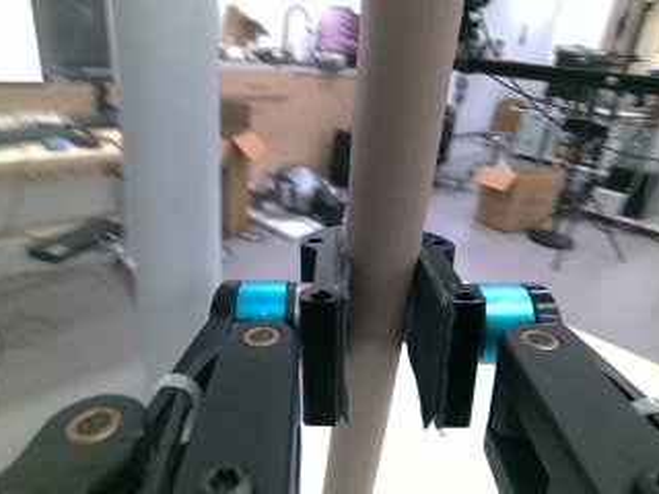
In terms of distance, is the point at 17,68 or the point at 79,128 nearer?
the point at 17,68

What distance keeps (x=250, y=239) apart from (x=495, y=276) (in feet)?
4.156

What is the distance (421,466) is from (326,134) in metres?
3.160

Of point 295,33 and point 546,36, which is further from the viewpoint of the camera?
point 546,36

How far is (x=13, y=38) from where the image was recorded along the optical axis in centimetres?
133.0

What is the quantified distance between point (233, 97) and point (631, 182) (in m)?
2.767

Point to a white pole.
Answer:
[165, 175]

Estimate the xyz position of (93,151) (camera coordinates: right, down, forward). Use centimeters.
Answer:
(-70.3, -28.6, 132.7)

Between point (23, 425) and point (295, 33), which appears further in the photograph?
point (295, 33)

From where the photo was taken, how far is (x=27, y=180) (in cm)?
163.5

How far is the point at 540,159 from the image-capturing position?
378.3cm

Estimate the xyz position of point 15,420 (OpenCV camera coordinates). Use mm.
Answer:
(-840, 465, 1186)

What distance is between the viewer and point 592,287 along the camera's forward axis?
7.333ft

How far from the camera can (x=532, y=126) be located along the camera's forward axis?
371.9 centimetres

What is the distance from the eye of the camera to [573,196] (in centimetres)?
320.3

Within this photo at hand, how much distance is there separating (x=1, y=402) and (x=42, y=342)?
0.885 ft

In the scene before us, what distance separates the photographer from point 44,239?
2.068 metres

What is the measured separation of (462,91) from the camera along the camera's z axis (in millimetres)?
3603

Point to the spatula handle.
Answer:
(398,194)
